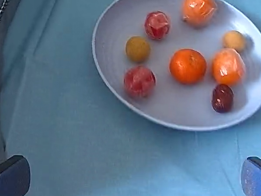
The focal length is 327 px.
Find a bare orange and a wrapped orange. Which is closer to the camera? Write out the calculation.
Bare orange: at (187, 66), depth ≈ 32.5 cm
Wrapped orange: at (199, 9), depth ≈ 37.3 cm
Compare the depths: 32.5 < 37.3
Closer: bare orange
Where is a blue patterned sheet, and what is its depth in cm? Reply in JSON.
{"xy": [147, 173], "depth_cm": 28.4}
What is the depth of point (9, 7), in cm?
34.9
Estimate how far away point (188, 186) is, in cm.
28.2
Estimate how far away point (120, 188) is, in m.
0.274
